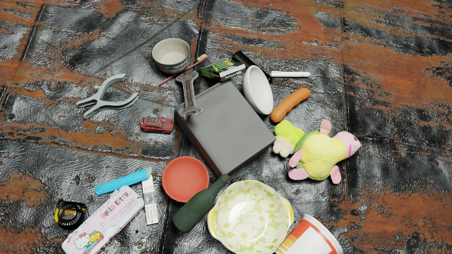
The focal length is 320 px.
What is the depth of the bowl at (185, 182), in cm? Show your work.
Endpoints: (161, 179), (209, 179)
Physical size ≈ 12.5 cm
Apparent size = 209 − 161 = 48 px
Depth = focal length × physical size / apparent size = 320 × 12.5 / 48 = 83.3 cm
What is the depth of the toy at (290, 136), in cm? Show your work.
Endpoints: (291, 123), (274, 153)
Physical size ≈ 9.8 cm
Apparent size = √((291 − 274)² + (153 − 123)²) = 34 px
Depth = focal length × physical size / apparent size = 320 × 9.8 / 34 = 92.2 cm
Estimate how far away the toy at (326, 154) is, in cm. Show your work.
Endpoints: (328, 120), (293, 180)
Physical size ≈ 19.5 cm
Apparent size = √((328 − 293)² + (180 − 120)²) = 69 px
Depth = focal length × physical size / apparent size = 320 × 19.5 / 69 = 90.4 cm
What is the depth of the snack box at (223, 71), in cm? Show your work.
Endpoints: (203, 76), (244, 63)
Physical size ≈ 12.4 cm
Apparent size = √((244 − 203)² + (76 − 63)²) = 43 px
Depth = focal length × physical size / apparent size = 320 × 12.4 / 43 = 92.3 cm
